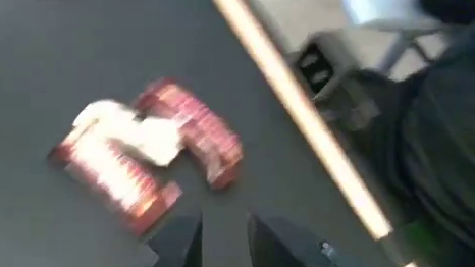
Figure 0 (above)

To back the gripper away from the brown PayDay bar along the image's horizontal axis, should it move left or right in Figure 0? right
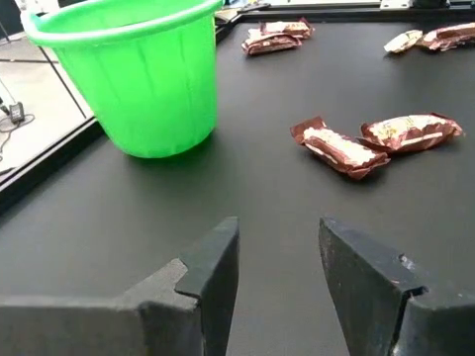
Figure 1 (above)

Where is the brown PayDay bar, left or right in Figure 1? right
